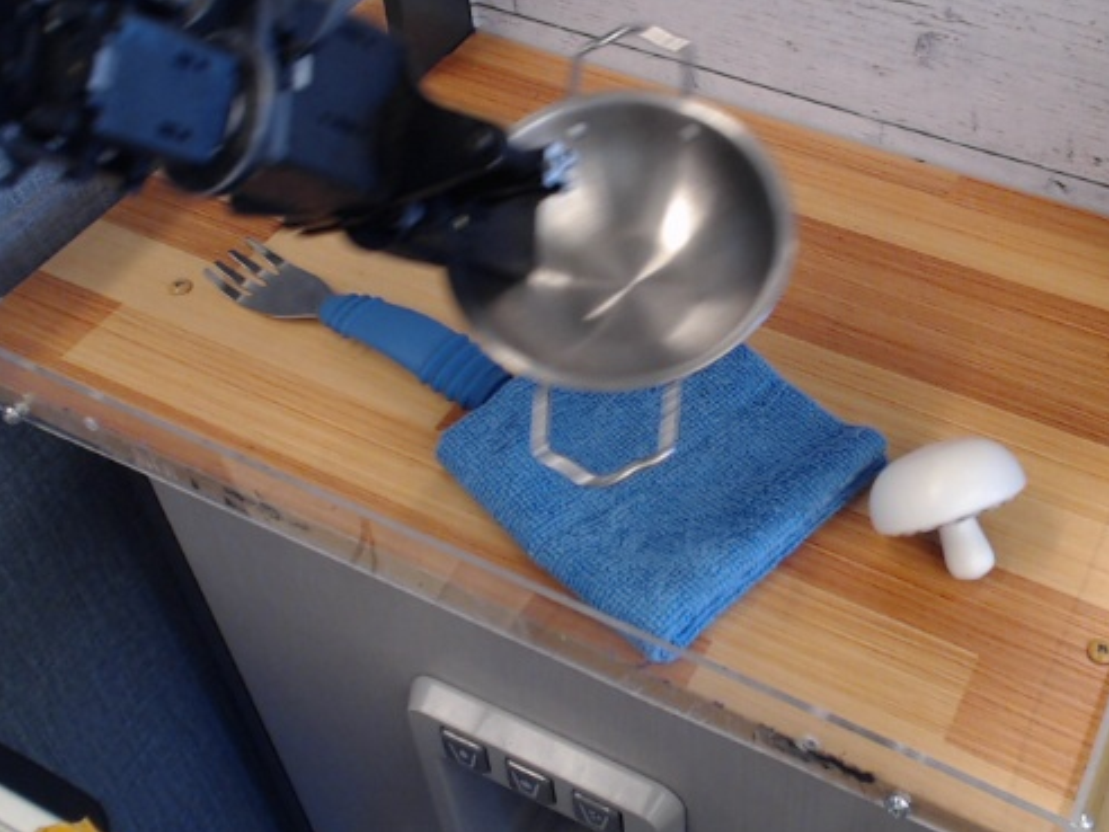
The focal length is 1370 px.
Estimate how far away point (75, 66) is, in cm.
29.4
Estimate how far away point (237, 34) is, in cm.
32.5
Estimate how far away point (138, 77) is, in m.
0.297
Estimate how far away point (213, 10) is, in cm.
33.3
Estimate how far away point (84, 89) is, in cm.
29.0
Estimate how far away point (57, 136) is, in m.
0.304
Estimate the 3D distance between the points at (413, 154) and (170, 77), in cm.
6.3
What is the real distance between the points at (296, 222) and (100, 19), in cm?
11.2
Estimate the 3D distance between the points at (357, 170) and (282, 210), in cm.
4.3
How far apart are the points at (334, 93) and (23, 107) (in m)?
0.069
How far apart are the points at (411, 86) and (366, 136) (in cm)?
1.8
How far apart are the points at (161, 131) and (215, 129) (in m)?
0.013
